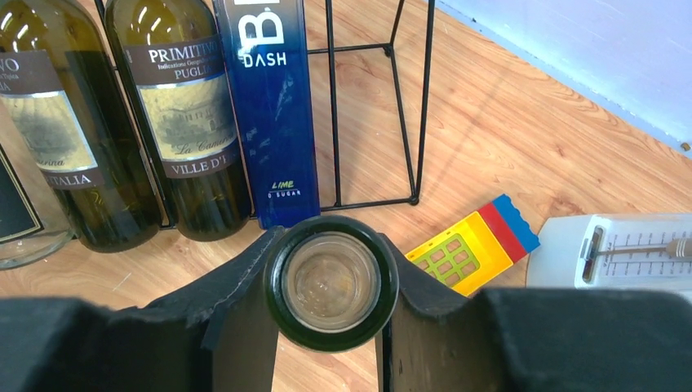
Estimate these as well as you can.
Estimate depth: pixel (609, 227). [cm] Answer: 31.8 cm
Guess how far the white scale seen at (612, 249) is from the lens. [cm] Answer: 30.4 cm
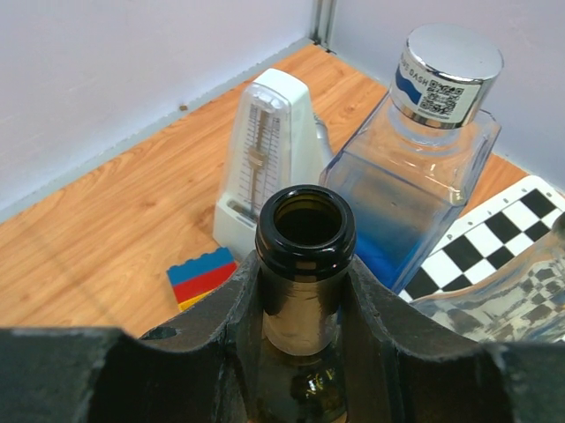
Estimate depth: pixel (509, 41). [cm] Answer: 49.6 cm
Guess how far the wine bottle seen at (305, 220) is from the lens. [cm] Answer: 11.6 cm
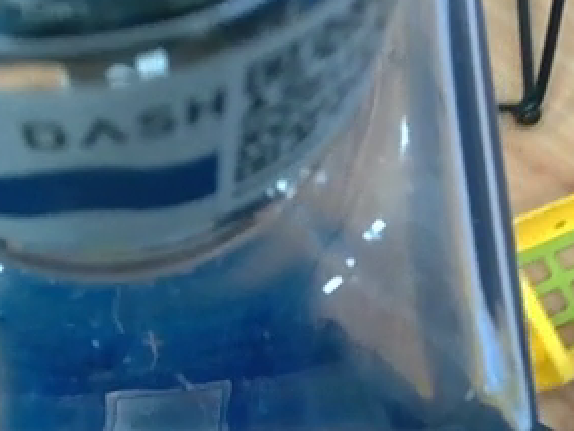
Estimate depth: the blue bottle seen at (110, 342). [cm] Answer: 7.3 cm
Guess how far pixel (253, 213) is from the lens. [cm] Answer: 7.3 cm
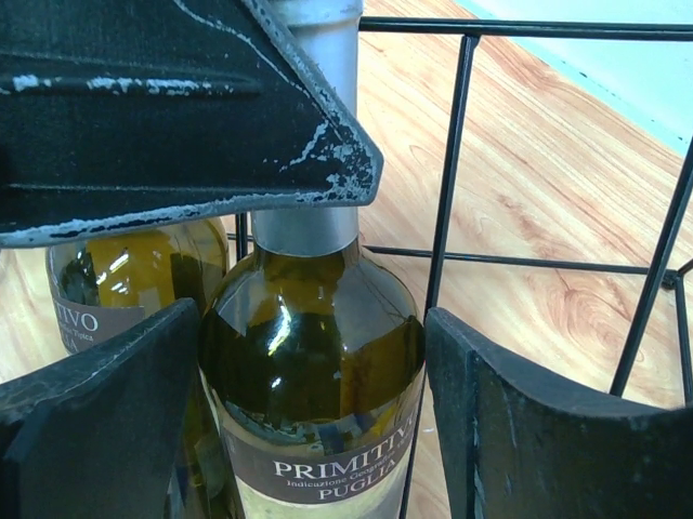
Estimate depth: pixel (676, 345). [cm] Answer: 31.7 cm
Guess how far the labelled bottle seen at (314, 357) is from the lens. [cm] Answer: 12.1 cm
